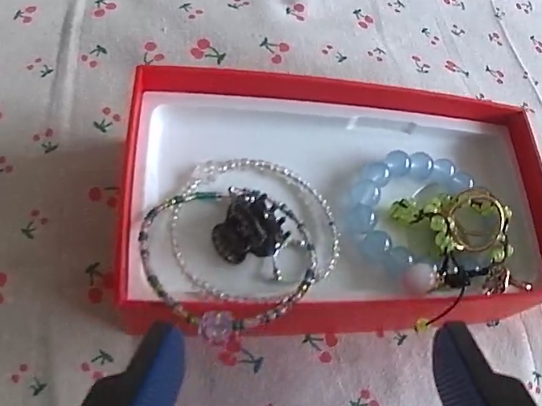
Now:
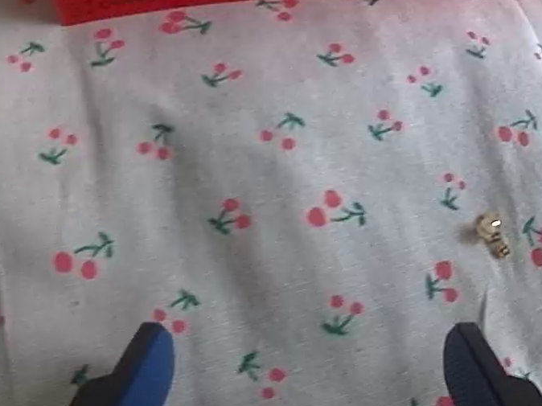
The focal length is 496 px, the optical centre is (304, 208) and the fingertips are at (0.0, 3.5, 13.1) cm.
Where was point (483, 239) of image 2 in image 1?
out of view
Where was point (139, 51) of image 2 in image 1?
[200, 380]
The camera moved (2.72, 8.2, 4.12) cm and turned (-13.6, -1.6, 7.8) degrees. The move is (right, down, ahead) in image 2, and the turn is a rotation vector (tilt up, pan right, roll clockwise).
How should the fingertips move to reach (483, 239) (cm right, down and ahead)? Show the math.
In image 1: out of view, so can't triangulate
Depth by eye ≈ 16.1 cm
Right of the camera ≈ 6.1 cm
Down from the camera ≈ 1.1 cm
From the fingertips = (right, down, depth) − fingertips = (6.1, 1.1, 16.1) − (0.0, 3.5, 13.1) = (6.1, -2.4, 3.0) cm
Between the fingers? no
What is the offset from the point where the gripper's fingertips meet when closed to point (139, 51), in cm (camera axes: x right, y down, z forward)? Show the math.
In image 1: (200, 380)
Lens distortion: too large to triangulate
Depth by eye ≈ 15.8 cm
Right of the camera ≈ -5.7 cm
Down from the camera ≈ -5.4 cm
From the fingertips = (right, down, depth) − fingertips = (-5.7, -5.4, 15.8) − (0.0, 3.5, 13.1) = (-5.7, -8.9, 2.7) cm
Between the fingers? no
